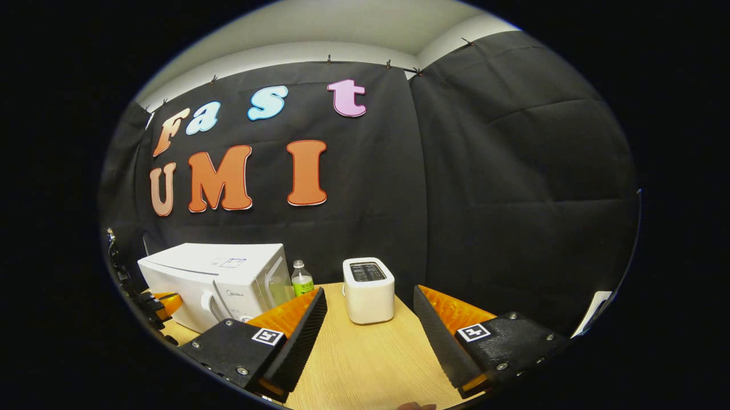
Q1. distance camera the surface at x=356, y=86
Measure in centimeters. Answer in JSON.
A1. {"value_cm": 70.9}

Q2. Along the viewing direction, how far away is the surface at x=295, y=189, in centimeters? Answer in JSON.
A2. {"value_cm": 64.6}

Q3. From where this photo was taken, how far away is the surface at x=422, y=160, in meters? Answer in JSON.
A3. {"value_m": 0.800}

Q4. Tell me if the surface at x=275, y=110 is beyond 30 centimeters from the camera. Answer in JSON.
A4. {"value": true}

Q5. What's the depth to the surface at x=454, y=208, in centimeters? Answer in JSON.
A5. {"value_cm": 69.2}

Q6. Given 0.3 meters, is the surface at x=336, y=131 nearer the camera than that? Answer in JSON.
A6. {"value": false}

